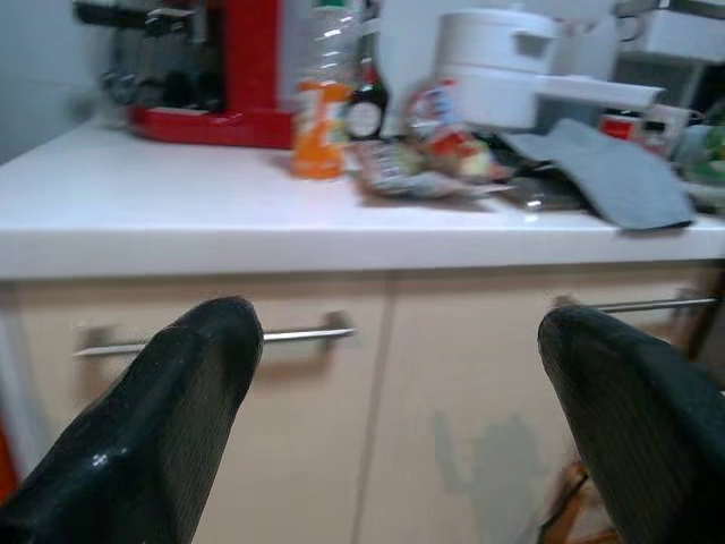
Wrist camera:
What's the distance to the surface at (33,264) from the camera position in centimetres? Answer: 29.1cm
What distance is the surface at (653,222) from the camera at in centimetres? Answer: 44.8cm
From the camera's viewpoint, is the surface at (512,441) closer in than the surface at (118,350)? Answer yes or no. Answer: no
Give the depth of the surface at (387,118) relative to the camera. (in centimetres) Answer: 87.5cm
